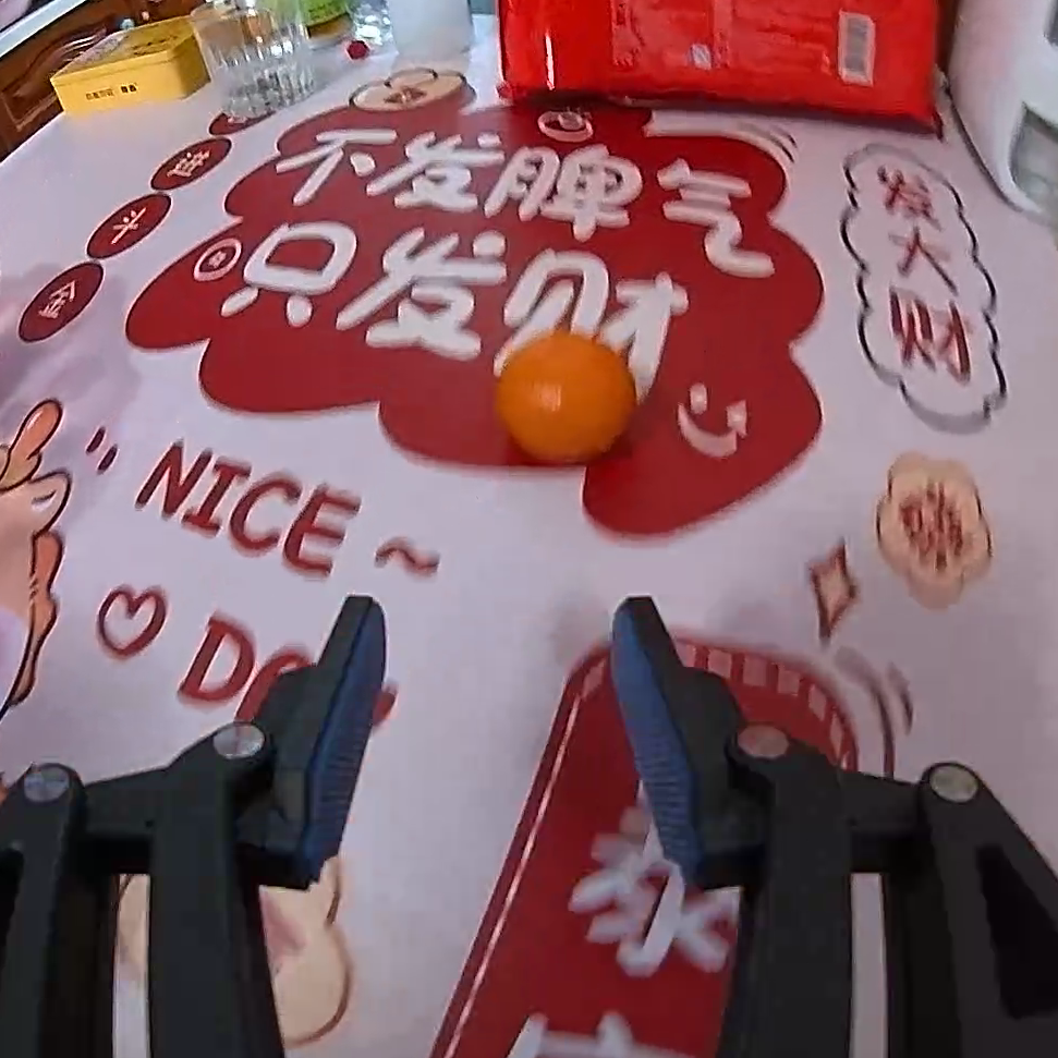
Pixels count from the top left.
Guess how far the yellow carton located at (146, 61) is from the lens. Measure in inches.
Its depth is about 17.3 in.
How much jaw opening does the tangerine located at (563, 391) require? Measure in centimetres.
Probably around 4.4 cm.
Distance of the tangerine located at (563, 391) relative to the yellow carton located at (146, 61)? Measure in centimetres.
It's about 49.9 cm.
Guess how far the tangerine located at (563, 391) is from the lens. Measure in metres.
It's about 0.207 m away.
